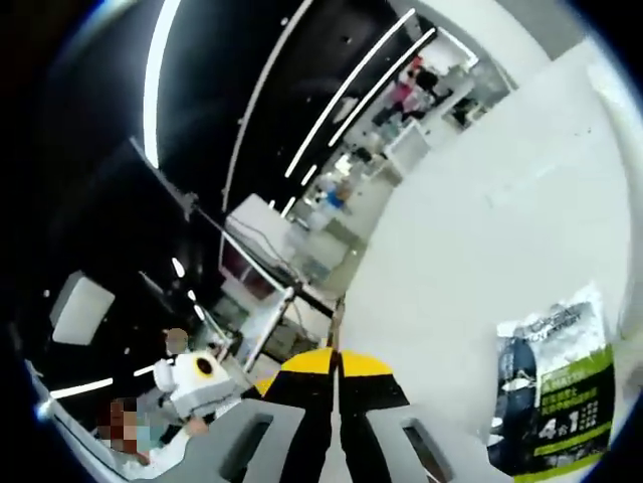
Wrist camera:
the point at (484, 237) distance from lens (cm): 27
the point at (292, 159) distance from lens (cm): 403
the point at (358, 147) distance from lens (cm): 371
